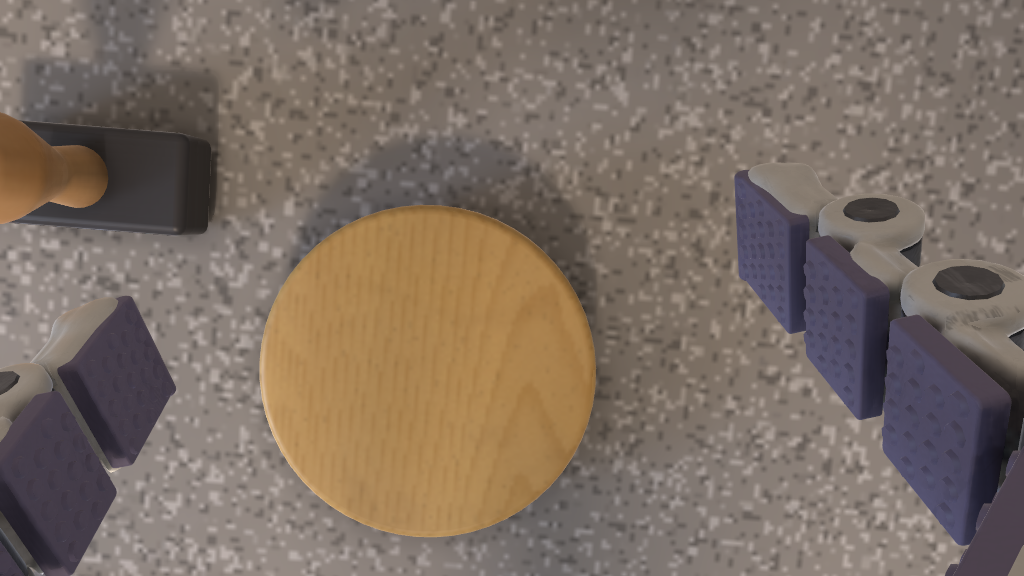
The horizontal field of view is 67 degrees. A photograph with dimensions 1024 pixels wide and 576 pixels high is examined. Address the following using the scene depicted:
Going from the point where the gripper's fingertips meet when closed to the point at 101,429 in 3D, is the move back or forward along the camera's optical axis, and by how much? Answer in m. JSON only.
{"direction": "back", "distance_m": 0.018}

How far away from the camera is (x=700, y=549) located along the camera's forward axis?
0.258m

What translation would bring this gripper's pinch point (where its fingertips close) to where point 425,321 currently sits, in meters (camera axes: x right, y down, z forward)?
(-0.012, 0.010, 0.077)

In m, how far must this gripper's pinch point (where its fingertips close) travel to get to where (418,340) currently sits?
0.081

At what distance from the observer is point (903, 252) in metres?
0.115

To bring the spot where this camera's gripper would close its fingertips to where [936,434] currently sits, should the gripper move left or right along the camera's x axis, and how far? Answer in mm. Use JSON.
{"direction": "right", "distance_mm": 62}

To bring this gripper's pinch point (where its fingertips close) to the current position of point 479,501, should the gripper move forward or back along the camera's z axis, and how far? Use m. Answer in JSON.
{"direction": "forward", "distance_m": 0.082}

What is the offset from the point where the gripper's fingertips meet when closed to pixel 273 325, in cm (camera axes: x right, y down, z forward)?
(-5.7, 1.1, 7.8)

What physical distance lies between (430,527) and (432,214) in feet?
0.305

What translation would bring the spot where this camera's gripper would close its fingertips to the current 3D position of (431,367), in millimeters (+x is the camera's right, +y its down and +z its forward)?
(-11, 24, 78)

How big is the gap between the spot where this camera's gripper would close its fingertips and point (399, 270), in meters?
0.079

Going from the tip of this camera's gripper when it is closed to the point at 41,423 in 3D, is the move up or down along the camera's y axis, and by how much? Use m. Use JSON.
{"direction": "down", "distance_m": 0.020}

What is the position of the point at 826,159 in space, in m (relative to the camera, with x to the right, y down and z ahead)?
(0.100, -0.041, 0.247)

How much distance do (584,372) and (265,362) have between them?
9.4 cm

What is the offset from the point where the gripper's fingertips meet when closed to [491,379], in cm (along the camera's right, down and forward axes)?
(0.7, 2.7, 7.9)

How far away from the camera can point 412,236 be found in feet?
0.736

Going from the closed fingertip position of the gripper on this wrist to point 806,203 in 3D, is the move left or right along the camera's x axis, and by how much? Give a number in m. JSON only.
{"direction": "right", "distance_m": 0.061}

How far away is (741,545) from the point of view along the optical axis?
0.847ft

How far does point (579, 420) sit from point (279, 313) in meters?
0.093

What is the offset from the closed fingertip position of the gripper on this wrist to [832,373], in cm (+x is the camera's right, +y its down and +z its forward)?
(6.1, 1.3, -3.3)
